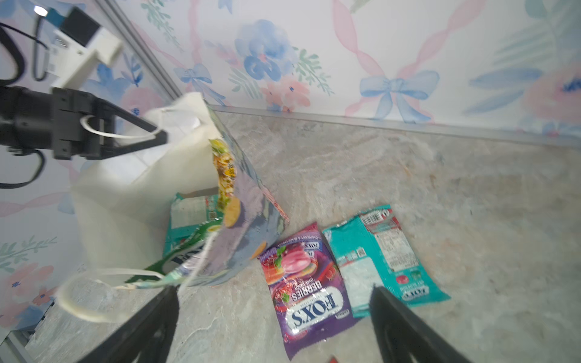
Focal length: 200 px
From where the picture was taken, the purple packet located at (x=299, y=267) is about thirty-six centimetres away.
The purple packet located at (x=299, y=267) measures twelve centimetres across.
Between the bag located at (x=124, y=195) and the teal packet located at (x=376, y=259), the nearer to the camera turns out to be the bag.
